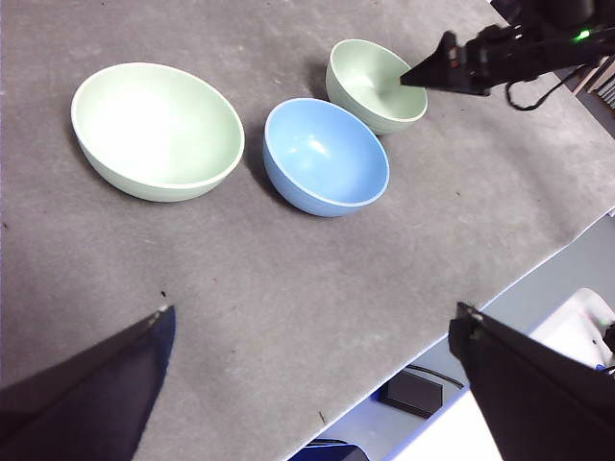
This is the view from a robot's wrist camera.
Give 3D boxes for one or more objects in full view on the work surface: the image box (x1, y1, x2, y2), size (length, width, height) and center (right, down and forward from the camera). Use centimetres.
light green bowl: [71, 62, 244, 202]; [13.4, 13.4, 5.6]; [-13.0, -7.9, 39.3] cm
blue bowl: [264, 98, 389, 217]; [13.9, 12.9, 5.8]; [1.3, -6.7, 45.6] cm

